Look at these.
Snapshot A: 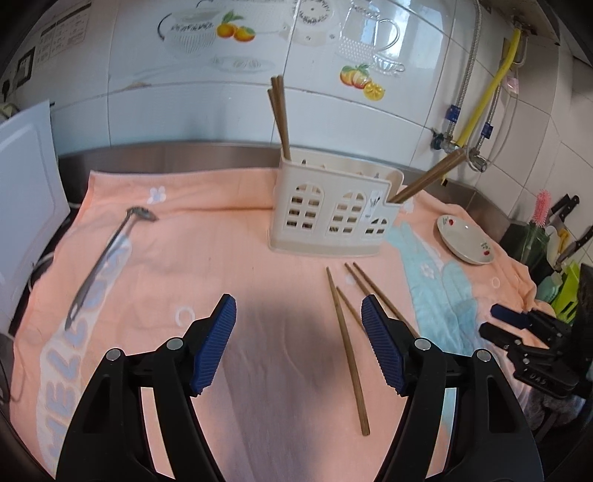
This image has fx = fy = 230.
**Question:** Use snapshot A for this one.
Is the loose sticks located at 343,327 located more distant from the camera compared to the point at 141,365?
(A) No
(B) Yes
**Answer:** (B) Yes

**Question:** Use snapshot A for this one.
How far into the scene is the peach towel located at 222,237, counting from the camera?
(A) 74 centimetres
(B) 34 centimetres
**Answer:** (B) 34 centimetres

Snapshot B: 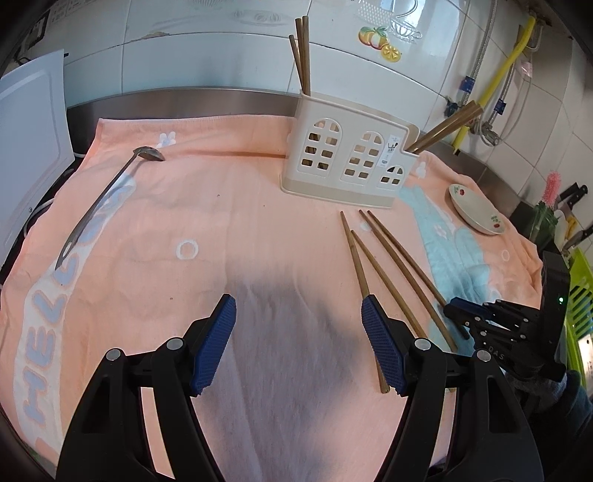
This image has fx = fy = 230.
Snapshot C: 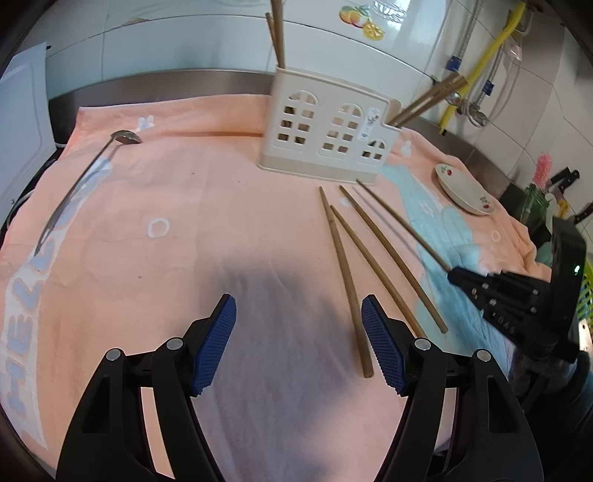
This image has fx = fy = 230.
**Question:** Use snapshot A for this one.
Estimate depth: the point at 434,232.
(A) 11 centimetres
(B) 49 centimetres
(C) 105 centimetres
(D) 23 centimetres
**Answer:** (B) 49 centimetres

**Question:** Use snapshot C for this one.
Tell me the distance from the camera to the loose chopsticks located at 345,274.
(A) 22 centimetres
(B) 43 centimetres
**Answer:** (A) 22 centimetres

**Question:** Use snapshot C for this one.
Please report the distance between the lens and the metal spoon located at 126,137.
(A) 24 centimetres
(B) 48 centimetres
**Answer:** (A) 24 centimetres

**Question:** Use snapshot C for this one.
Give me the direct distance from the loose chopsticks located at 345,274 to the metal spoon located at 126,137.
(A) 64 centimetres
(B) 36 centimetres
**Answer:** (B) 36 centimetres

